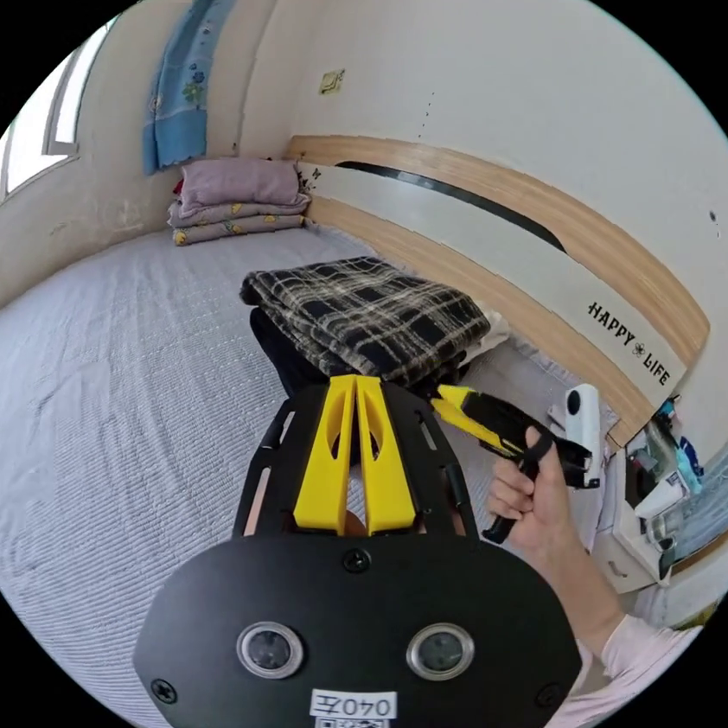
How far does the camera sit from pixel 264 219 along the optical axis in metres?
1.125

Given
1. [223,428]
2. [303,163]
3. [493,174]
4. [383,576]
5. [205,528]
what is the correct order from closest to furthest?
[383,576] < [205,528] < [223,428] < [493,174] < [303,163]

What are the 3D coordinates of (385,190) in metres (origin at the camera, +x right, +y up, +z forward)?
(0.093, 0.760, 0.912)

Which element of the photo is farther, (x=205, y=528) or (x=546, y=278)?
(x=546, y=278)

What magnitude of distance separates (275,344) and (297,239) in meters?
0.947

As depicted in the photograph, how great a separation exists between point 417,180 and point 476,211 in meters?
0.290

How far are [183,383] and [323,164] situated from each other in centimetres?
133.4

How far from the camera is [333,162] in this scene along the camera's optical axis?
41.10 inches

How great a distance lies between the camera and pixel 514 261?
0.682 m

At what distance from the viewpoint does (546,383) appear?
0.671m

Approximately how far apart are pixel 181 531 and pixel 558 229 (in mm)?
1172

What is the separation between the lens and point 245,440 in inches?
16.21

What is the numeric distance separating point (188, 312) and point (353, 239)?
82.2 centimetres

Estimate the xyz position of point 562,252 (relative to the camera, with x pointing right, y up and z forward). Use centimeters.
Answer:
(62.3, 35.5, 56.5)

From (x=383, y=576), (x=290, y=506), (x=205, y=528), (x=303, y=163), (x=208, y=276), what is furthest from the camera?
(x=303, y=163)

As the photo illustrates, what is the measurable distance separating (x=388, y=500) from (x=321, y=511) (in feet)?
0.066

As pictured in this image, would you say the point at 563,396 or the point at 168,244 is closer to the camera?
the point at 563,396

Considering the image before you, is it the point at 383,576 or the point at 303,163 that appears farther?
the point at 303,163

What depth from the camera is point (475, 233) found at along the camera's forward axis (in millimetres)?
738

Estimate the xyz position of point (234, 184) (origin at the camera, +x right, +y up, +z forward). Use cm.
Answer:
(-67.8, 94.8, 97.1)

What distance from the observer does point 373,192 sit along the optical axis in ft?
3.119

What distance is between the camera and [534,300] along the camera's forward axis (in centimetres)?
67.6

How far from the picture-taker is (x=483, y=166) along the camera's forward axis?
62.8 cm
